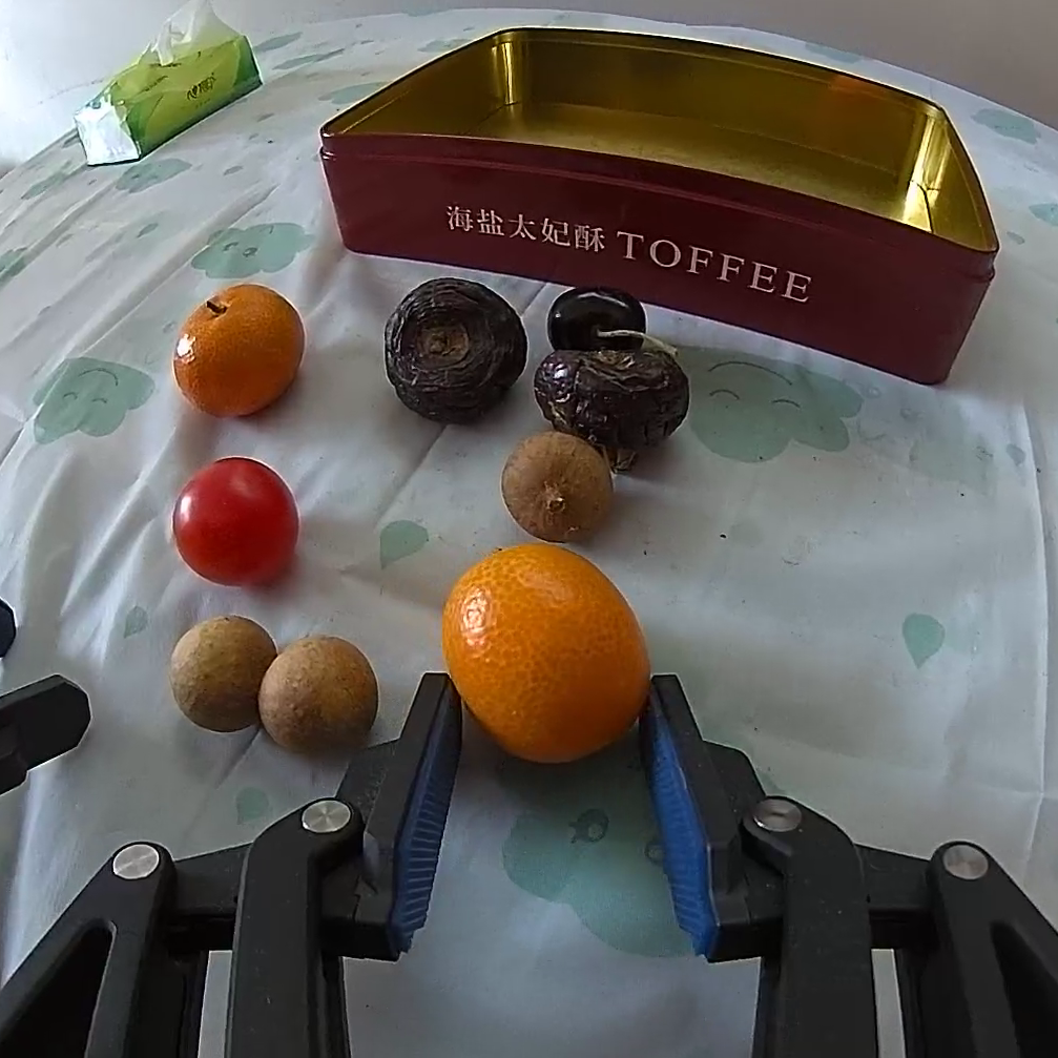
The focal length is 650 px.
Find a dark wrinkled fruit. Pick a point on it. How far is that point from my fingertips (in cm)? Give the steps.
Where the fingertips would meet: at (555, 708), depth ≈ 12.9 cm
Dark wrinkled fruit: at (455, 348), depth ≈ 16.2 cm
Forward = object depth − fingertip depth = 16.2 − 12.9 = 3.3 cm
Right of the fingertips ≈ -2.6 cm
Down from the fingertips ≈ -8.3 cm
Distance = √(forward² + right² + down²) = √(3.3² + (-2.6)² + (-8.3)²) = 9.3 cm
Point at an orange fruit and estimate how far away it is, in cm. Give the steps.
Location: (542, 647)
Edges: (483, 559), (607, 744)
Span in the image = √((607 − 483)² + (744 − 559)²) = 223 px
Real span ≈ 3.9 cm
Depth = focal length × real span / span in the image = 650 × 3.9 / 223 = 11.4 cm
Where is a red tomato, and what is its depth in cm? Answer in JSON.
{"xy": [233, 519], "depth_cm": 13.2}
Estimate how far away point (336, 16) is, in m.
0.654
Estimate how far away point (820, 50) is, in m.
0.400
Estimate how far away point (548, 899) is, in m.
0.108
